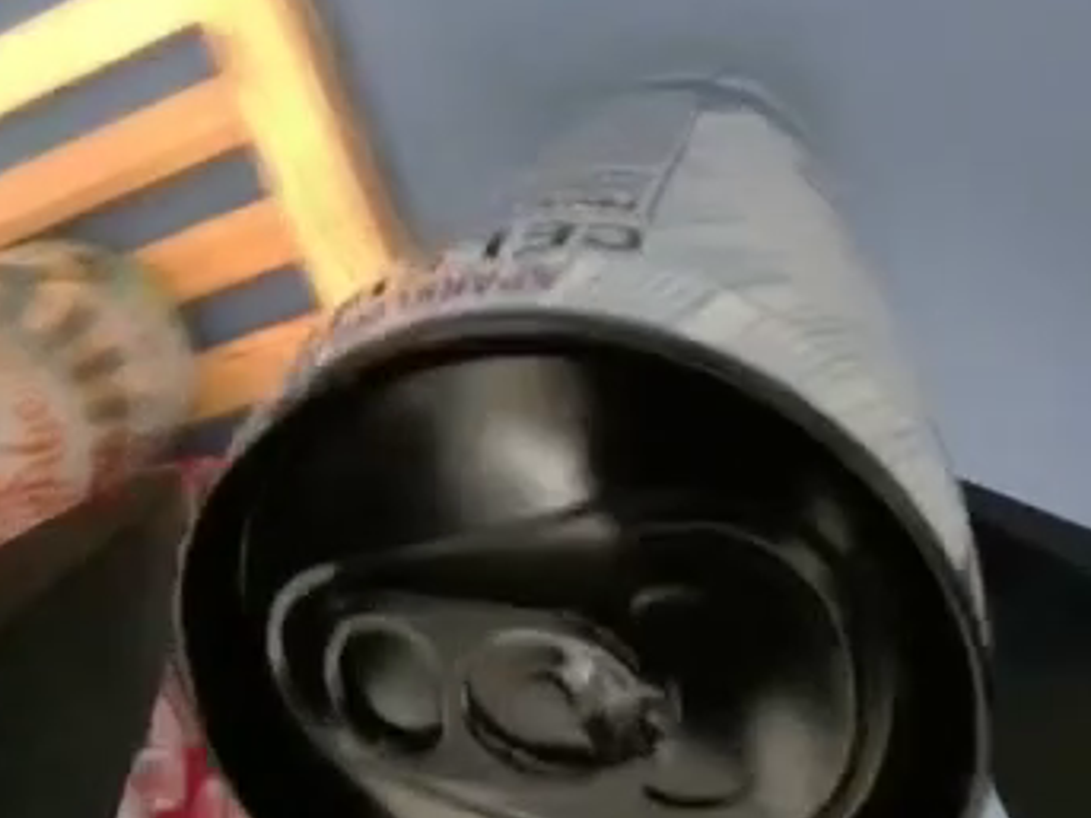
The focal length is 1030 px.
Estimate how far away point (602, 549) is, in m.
0.07
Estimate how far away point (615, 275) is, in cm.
7.3
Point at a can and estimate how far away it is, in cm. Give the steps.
Location: (586, 631)
Opposite edges: (215, 488), (956, 492)
Span in pixels = sqrt((956 - 215)**2 + (492 - 488)**2) = 741 px
True span ~ 5.3 cm
Distance from the camera = focal length * true span / span in pixels = 1030 * 5.3 / 741 = 7.4 cm
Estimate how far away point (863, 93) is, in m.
0.19
